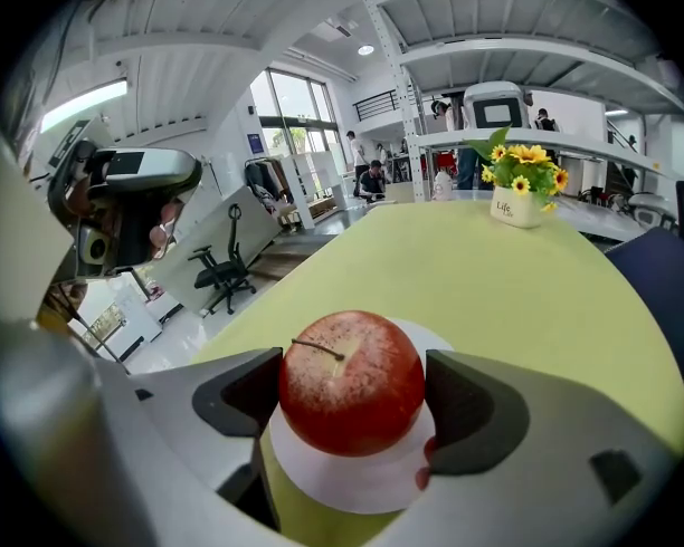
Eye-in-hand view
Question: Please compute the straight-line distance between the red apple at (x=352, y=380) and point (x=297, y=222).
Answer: 314.0 centimetres

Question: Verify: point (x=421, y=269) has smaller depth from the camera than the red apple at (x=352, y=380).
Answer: no

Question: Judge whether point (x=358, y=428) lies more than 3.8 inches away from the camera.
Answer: no

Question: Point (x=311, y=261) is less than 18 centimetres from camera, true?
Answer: no

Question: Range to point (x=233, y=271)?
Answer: 180.2 centimetres

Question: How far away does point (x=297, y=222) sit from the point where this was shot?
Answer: 293.9 centimetres

